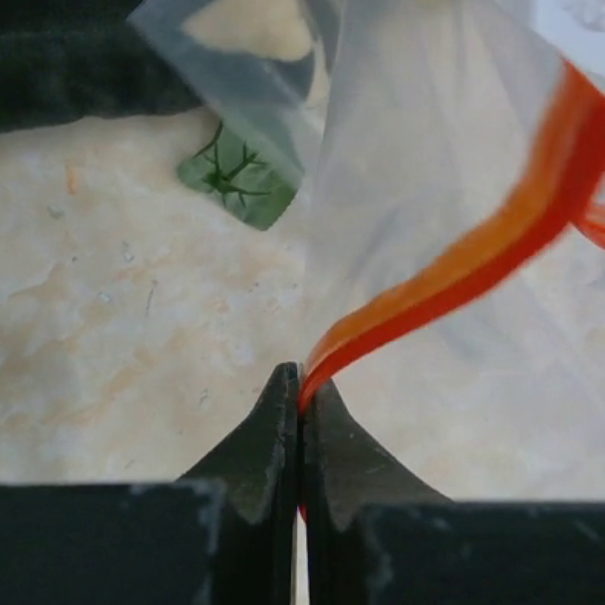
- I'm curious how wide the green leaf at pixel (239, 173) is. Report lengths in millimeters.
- 34 mm.
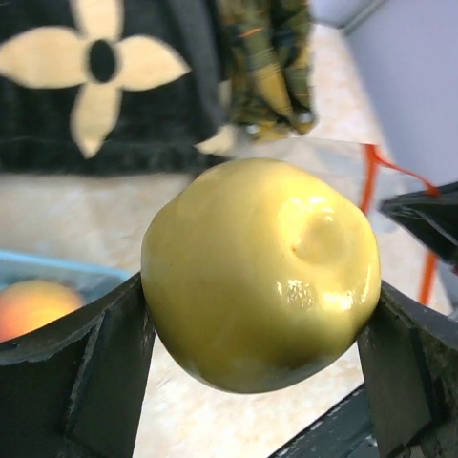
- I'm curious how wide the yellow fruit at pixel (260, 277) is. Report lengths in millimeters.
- 71 mm.
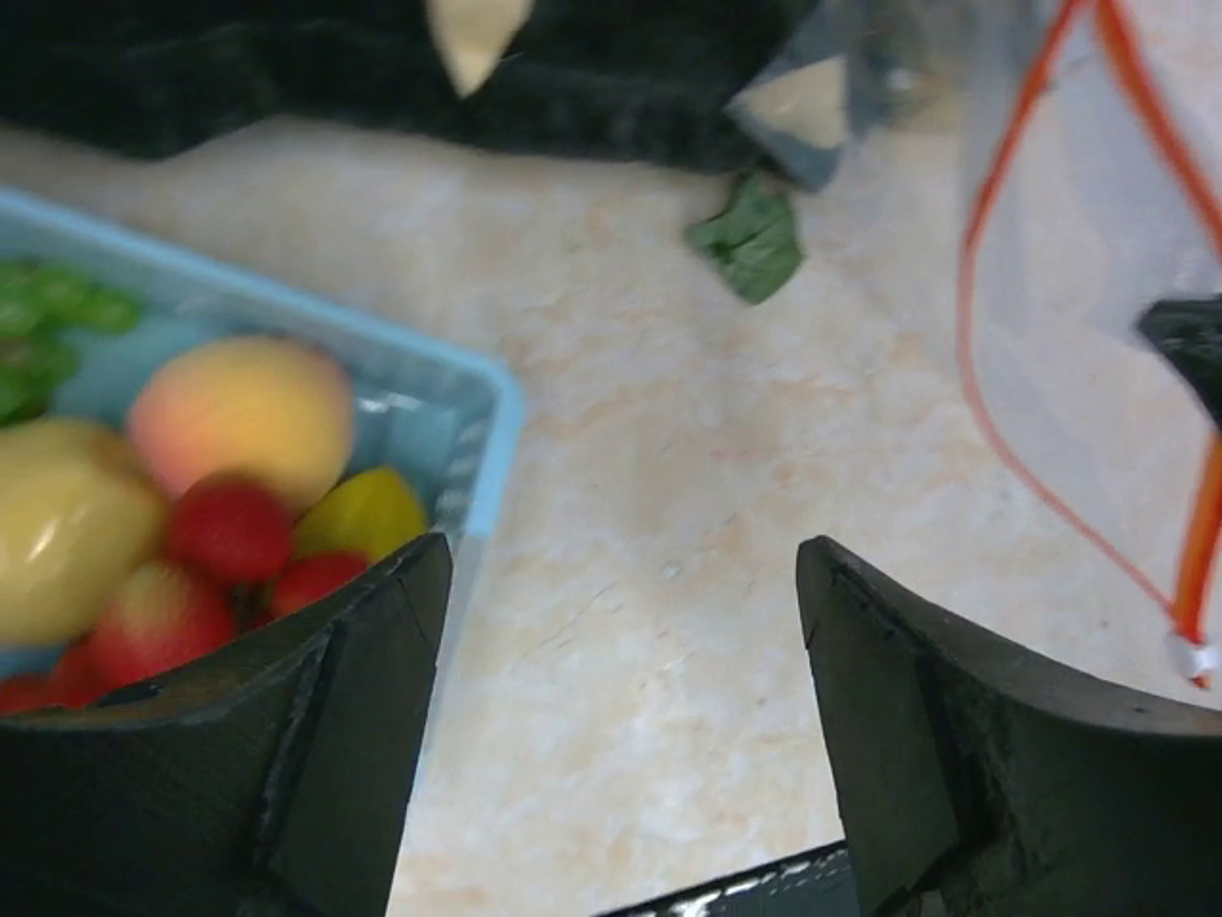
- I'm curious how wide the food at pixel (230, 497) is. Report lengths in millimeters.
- 40 mm.
